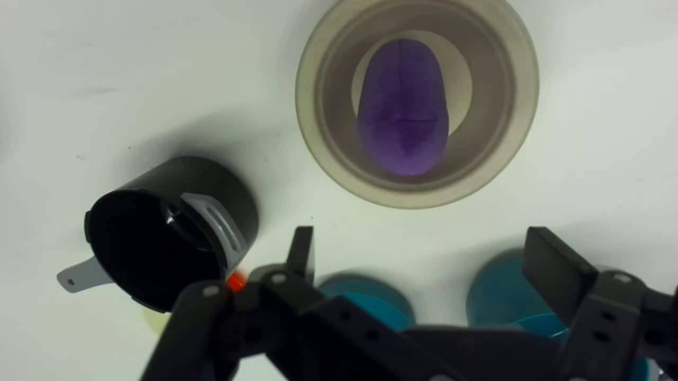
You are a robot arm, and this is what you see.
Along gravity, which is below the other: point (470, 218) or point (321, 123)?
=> point (470, 218)
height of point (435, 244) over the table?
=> 0.0 centimetres
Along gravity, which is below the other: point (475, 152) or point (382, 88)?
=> point (475, 152)
